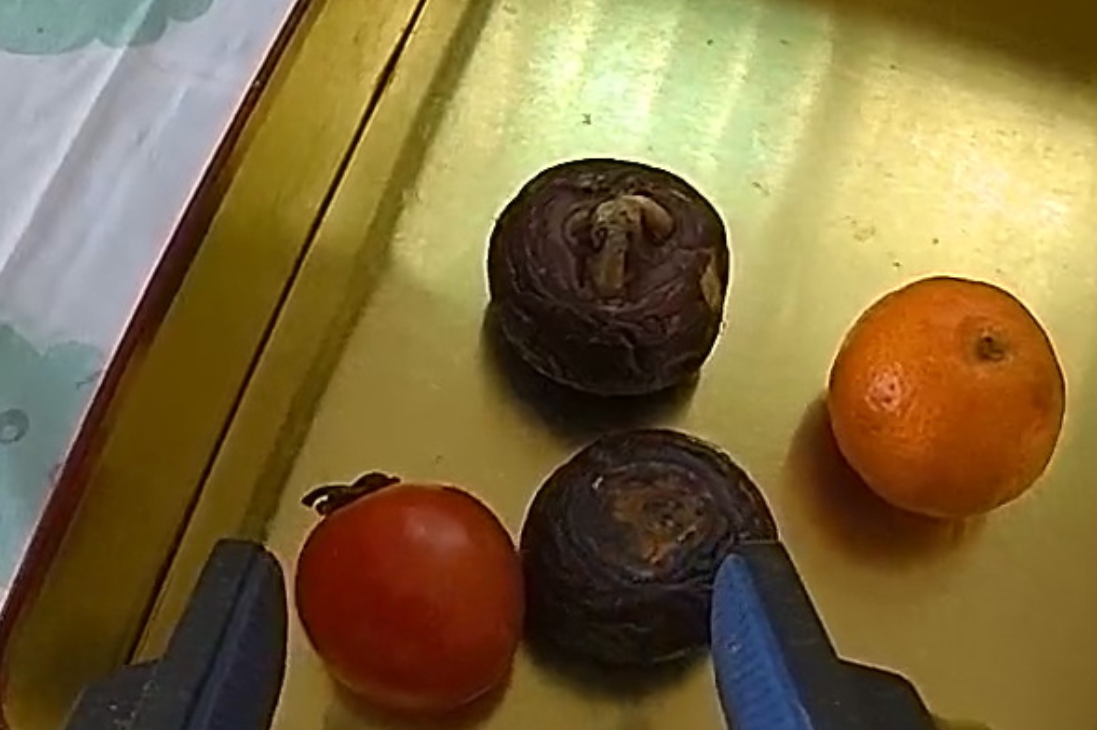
Please give distance of the gold tin tray at (935, 6) from the dark brown fruit at (604, 259). Give it in cm.
12.2 centimetres.
Would you mind estimating how wide the dark brown fruit at (604, 259) is? Give it in cm.
3.8 centimetres.
I'd like to know which is nearer the camera: the dark brown fruit at (604, 259) or the red tomato at (408, 570).
The red tomato.
For this image, determine the depth of the gold tin tray. Give it in cm.
24.1 centimetres.
